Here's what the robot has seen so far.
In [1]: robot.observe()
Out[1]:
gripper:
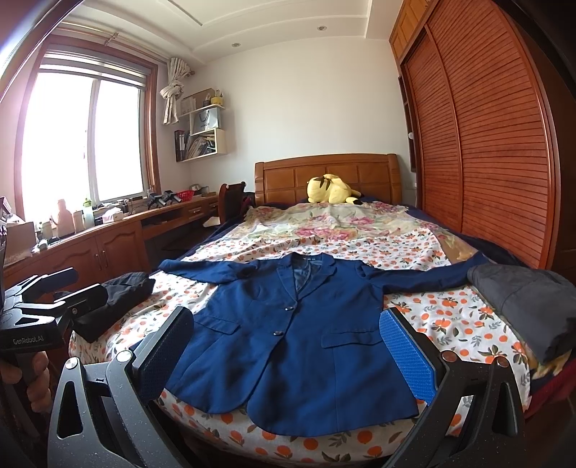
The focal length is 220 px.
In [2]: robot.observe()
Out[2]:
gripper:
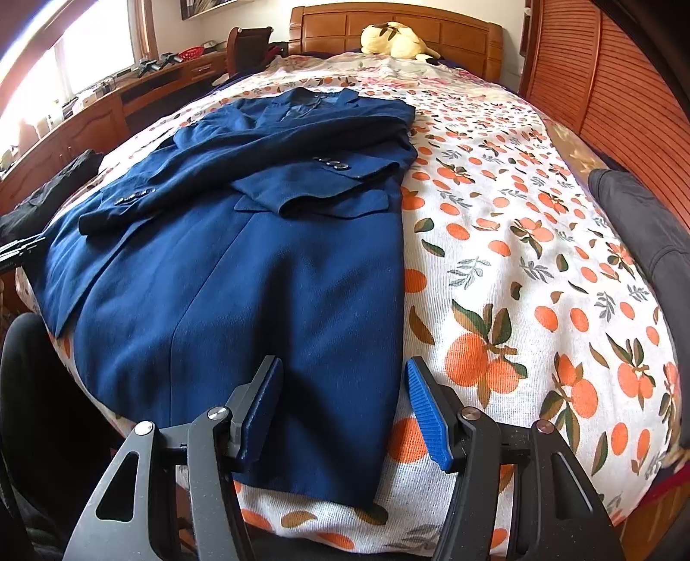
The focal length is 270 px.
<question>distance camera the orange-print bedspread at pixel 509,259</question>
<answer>160 mm</answer>
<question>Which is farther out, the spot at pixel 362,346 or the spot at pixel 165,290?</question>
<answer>the spot at pixel 165,290</answer>
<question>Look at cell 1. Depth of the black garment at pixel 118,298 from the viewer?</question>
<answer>507 mm</answer>
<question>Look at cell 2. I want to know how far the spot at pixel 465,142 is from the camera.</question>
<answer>338 mm</answer>
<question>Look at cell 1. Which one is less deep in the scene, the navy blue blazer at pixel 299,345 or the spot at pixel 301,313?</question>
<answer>the navy blue blazer at pixel 299,345</answer>
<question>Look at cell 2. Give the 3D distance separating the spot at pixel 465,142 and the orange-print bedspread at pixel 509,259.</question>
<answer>290 mm</answer>
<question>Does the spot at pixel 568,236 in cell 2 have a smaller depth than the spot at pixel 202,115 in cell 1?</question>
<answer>yep</answer>
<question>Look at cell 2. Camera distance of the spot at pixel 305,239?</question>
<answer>162 mm</answer>
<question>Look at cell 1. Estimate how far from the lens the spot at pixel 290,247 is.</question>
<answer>1019 mm</answer>
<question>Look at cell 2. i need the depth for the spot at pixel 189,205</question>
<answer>211 mm</answer>
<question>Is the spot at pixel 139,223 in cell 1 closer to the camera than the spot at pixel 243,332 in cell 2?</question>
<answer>nope</answer>
